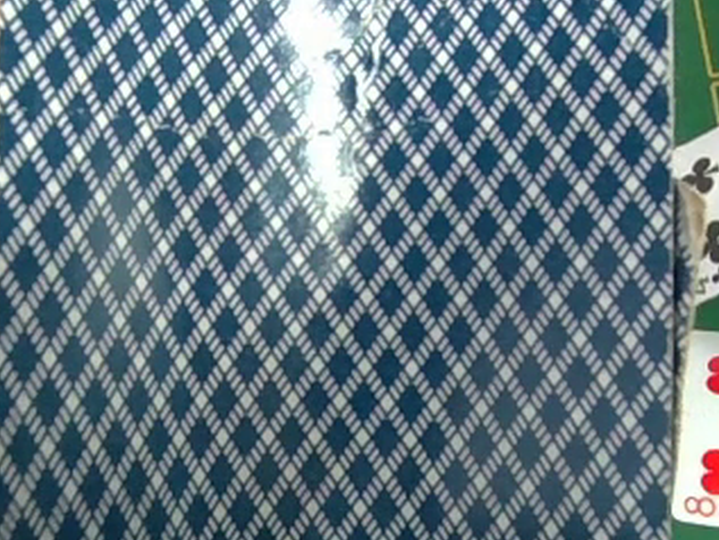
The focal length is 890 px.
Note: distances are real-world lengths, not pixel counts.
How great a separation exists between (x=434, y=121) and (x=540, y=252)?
0.014 meters

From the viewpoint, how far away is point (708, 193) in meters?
0.266

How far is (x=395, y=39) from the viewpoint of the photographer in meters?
0.073

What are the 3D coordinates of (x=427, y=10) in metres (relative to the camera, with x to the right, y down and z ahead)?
(0.006, -0.022, 0.074)

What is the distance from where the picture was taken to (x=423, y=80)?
0.072 meters

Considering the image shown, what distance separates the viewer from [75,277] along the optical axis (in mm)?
66

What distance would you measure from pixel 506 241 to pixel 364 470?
0.021m

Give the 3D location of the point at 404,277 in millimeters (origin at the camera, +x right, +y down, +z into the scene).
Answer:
(4, 1, 70)

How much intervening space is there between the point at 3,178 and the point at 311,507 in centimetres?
3.4

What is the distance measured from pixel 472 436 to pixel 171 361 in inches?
0.94

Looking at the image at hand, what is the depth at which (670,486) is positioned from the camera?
0.068 meters

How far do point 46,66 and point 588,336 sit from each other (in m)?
0.046

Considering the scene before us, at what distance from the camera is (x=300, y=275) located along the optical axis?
0.070m

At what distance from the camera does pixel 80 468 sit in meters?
0.065

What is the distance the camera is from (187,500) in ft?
0.221

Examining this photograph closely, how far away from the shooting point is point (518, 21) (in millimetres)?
73

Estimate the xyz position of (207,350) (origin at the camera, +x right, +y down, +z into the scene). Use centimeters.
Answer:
(-1.2, 0.6, 6.9)
